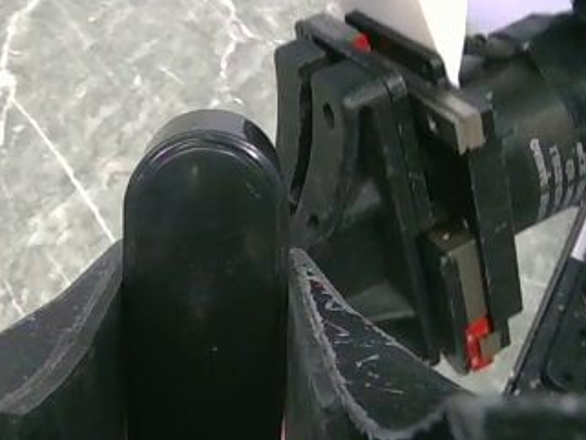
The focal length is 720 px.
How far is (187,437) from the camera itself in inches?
1.65

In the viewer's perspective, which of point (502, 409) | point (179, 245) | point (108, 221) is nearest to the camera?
point (502, 409)

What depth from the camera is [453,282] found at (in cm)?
20.0

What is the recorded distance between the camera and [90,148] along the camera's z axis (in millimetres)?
521

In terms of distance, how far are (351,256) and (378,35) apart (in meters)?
0.06

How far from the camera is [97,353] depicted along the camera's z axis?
0.292ft

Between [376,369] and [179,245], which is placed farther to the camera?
[179,245]

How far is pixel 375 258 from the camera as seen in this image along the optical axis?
0.21 meters

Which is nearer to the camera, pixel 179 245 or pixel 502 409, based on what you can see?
pixel 502 409

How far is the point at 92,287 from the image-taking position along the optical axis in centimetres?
11.0

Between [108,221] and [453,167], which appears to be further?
[108,221]

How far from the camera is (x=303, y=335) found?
99mm

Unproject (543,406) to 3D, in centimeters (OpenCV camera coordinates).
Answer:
(1.2, 0.9, 3.6)

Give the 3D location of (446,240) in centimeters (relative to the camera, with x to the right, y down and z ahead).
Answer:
(4.1, 0.5, 19.7)

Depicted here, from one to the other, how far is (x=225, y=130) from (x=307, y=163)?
96 mm

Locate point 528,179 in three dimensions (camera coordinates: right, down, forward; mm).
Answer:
(65, -11, 201)

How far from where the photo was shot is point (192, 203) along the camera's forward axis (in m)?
0.11

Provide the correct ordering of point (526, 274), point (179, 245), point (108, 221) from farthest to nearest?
1. point (526, 274)
2. point (108, 221)
3. point (179, 245)

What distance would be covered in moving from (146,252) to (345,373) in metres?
0.04

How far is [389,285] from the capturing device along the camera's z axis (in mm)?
220

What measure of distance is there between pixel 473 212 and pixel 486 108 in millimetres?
34

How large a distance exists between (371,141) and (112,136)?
38.6 cm

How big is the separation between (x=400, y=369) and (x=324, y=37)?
0.453ft
